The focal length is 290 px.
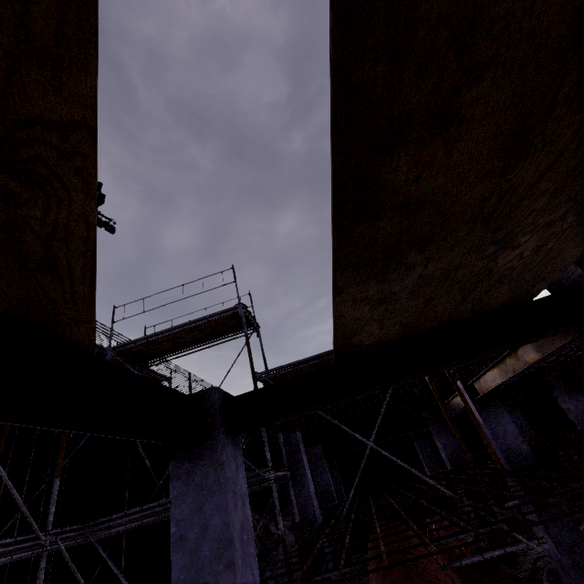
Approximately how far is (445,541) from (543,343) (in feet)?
14.4

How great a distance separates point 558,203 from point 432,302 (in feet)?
3.71

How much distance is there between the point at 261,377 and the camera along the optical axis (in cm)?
704

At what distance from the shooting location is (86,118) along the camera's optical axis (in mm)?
903

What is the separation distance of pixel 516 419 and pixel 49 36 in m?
20.1

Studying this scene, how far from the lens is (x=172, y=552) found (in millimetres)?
2742

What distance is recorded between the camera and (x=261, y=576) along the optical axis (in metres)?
11.3

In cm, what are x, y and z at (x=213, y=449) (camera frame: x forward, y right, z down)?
(313, -85, 169)

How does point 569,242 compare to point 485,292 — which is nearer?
point 569,242

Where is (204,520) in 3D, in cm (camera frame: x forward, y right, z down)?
(282, -84, 220)

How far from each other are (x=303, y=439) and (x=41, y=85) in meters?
23.1

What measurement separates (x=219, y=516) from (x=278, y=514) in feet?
10.4

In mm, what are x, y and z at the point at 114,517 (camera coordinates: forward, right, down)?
(5859, -3561, 4532)

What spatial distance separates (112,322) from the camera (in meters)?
8.45

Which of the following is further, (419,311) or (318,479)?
(318,479)

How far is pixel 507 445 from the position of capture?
6613mm

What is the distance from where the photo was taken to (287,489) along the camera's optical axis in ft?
23.1

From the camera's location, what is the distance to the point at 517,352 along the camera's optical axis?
5293mm

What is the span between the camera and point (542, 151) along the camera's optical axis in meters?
1.50

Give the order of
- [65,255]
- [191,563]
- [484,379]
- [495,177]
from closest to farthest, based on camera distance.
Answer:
[65,255] → [495,177] → [191,563] → [484,379]

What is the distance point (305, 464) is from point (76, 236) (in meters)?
7.76

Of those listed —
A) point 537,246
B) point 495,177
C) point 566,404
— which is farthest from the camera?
point 566,404
